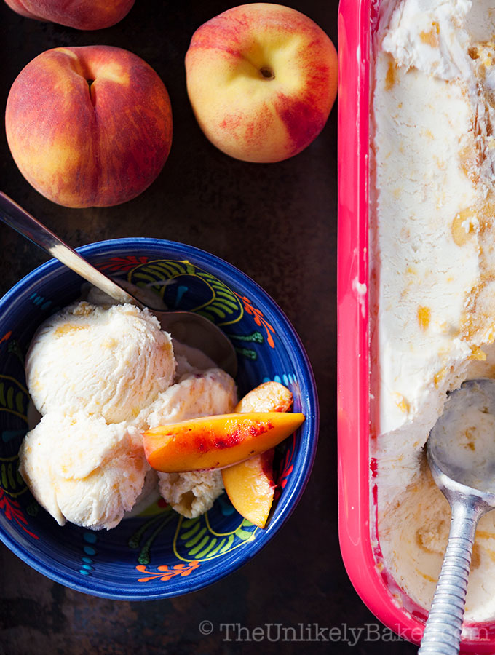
<question>Give the depth of the scoop of ice cream at [100, 362] relative to the camera. Tell me briefly.</question>
<answer>About 14.5 in.</answer>
<question>How far is the spot at pixel [73, 473] from where the picture was taken? Tell me briefly.</question>
<answer>14.3 in, roughly.</answer>
<question>At what distance from the camera does the peach slice at [215, 439] appear? Tell me briefly.</question>
<answer>14.3 in.</answer>
<question>How long would a straight line from the peach slice at [215, 439] to the scoop of ice cream at [100, 362] be? Tell me briefly.</question>
<answer>About 2.2 in.</answer>
<question>how far the spot at pixel [466, 148] from the whole peach at [88, 124]
Tell me briefly.</question>
<answer>~6.1 in</answer>
<question>What's the depth of the whole peach at [88, 124] in this frame? Tell me briefly.</question>
<answer>The camera is 14.5 in from the whole peach at [88, 124].</answer>
